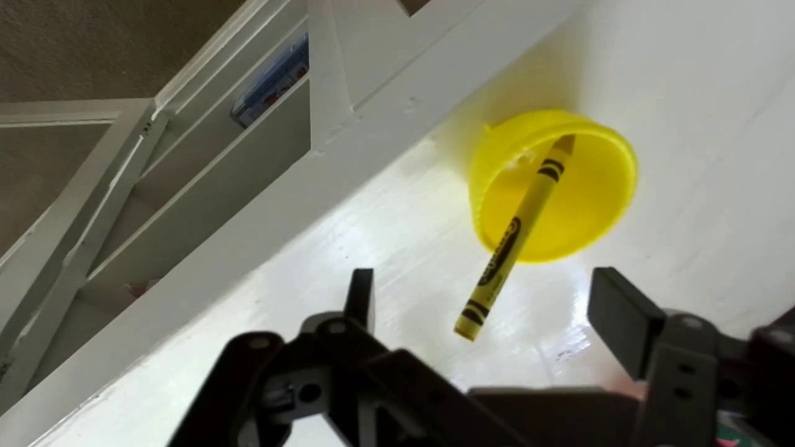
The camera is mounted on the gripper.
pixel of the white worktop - (397, 236)
